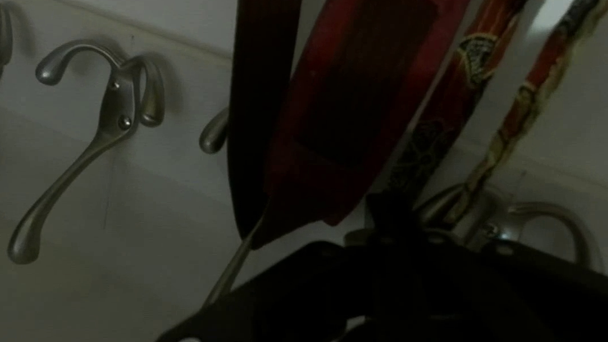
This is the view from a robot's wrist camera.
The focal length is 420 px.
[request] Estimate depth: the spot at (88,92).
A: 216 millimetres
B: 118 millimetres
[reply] A
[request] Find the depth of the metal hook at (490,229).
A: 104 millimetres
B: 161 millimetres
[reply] B
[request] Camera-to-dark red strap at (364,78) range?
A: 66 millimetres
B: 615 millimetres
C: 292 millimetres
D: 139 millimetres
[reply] D
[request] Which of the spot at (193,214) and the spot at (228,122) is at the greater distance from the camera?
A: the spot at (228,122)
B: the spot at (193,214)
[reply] B
